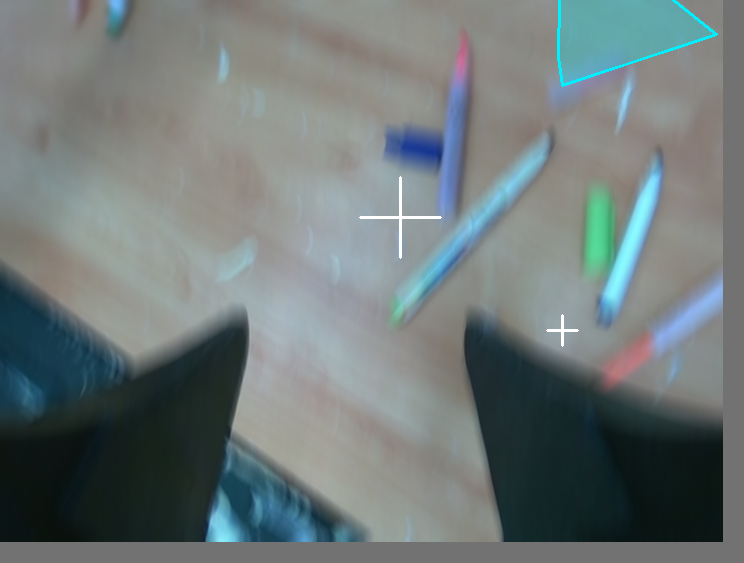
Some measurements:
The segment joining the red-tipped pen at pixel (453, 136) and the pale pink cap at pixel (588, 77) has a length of 3.0 inches.
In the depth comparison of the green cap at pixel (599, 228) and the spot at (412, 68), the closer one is the green cap at pixel (599, 228).
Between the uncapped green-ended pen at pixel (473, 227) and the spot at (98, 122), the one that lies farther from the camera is the spot at (98, 122).
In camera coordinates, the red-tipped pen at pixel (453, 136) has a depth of 9.8 inches.
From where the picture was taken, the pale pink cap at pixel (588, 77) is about 9.1 inches away.
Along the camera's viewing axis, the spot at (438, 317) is 10.2 inches out.
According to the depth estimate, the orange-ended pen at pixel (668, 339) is 8.6 inches from the camera.
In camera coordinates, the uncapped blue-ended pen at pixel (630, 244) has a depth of 8.8 inches.
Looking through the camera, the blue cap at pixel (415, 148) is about 10.0 inches away.
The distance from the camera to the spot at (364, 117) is 10.8 inches.
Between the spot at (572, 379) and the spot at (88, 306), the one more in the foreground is the spot at (572, 379).
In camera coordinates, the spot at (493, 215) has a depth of 9.6 inches.
